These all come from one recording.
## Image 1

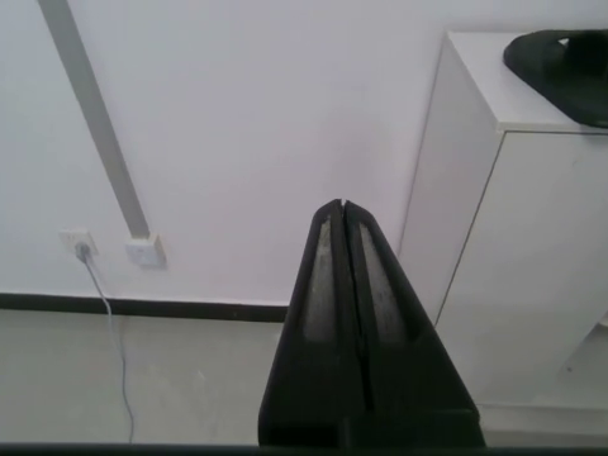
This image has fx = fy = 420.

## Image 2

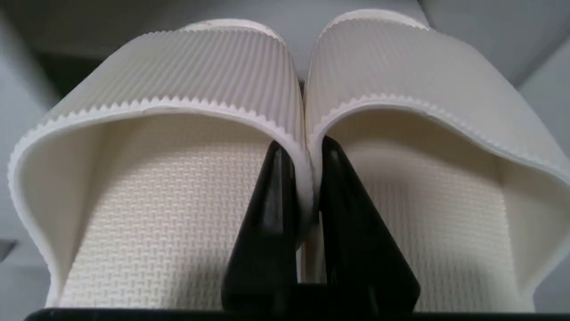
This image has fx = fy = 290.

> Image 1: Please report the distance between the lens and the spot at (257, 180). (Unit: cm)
~66.3 centimeters
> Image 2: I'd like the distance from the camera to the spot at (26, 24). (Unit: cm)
~21.2 centimeters
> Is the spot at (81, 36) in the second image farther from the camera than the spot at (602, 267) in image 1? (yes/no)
no
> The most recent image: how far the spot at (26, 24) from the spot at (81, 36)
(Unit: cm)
~3.5 centimeters
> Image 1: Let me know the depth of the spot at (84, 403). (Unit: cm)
~80.1 centimeters
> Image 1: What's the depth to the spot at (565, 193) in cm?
~37.3 centimeters
